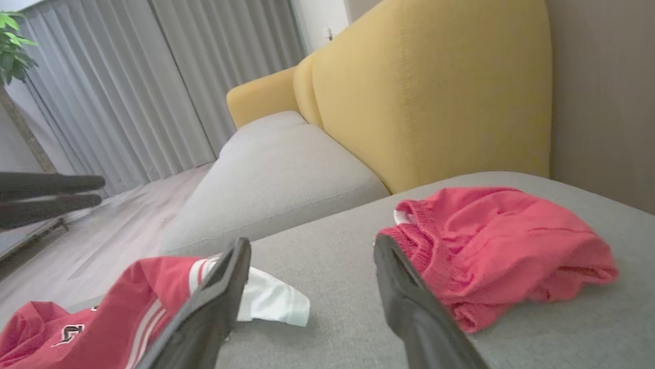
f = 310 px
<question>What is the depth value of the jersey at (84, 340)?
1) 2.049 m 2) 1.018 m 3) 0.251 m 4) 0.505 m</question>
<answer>3)</answer>
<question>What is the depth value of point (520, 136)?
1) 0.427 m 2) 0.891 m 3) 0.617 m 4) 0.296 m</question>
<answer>3)</answer>
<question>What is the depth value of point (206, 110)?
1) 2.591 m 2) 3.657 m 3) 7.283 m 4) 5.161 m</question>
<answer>2)</answer>
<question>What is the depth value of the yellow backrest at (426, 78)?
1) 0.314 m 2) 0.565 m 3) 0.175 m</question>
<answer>2)</answer>
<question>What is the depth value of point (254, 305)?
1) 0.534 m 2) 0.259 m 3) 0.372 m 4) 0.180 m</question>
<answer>2)</answer>
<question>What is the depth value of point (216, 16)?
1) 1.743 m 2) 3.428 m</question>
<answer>2)</answer>
